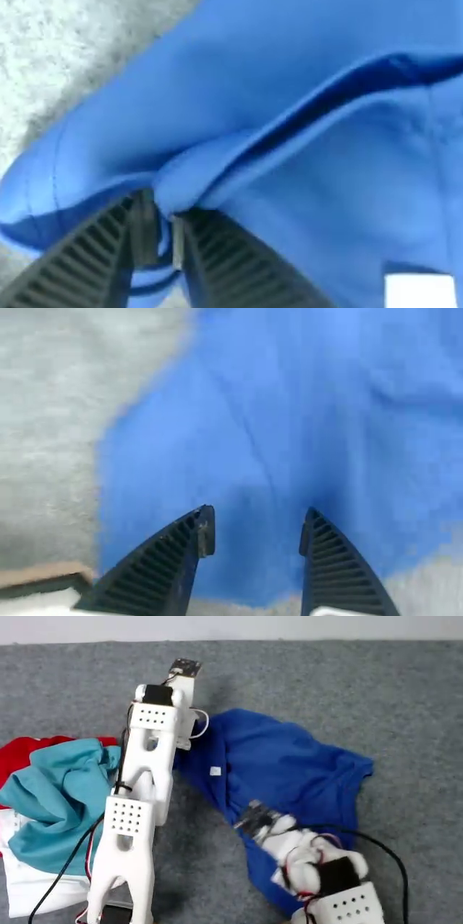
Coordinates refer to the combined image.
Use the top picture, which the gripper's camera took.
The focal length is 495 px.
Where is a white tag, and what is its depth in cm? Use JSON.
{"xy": [420, 298], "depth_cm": 14.2}
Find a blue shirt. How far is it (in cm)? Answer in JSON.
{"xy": [332, 79], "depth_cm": 12.4}
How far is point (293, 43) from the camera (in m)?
0.124
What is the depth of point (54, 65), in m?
0.134
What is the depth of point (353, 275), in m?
0.142
